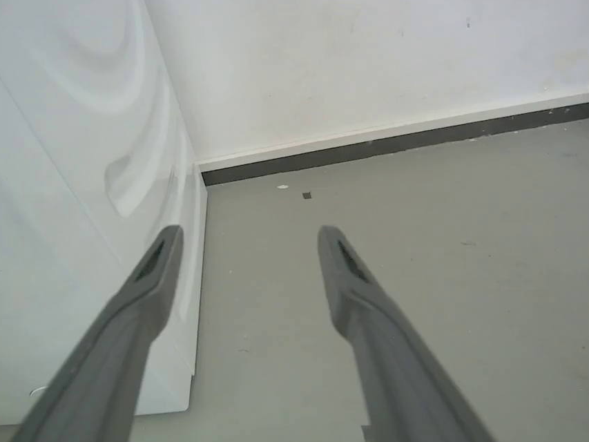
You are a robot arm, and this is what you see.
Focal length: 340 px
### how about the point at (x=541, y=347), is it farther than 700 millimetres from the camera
No

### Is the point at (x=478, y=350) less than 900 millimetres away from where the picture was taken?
Yes

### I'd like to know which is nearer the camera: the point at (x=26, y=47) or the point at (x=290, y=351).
The point at (x=26, y=47)

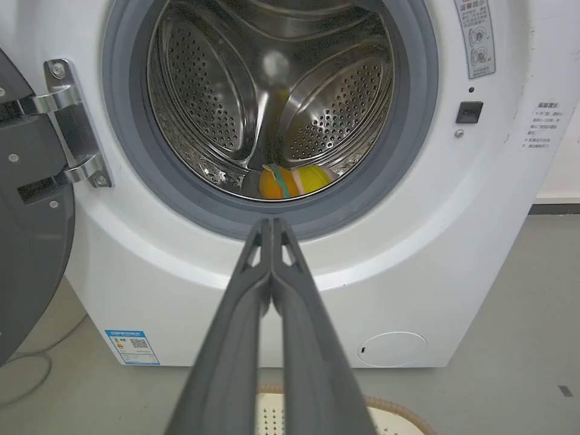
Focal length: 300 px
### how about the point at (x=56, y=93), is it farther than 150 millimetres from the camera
Yes

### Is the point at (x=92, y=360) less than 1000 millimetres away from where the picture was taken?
Yes

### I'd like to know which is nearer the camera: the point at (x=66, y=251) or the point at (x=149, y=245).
The point at (x=66, y=251)

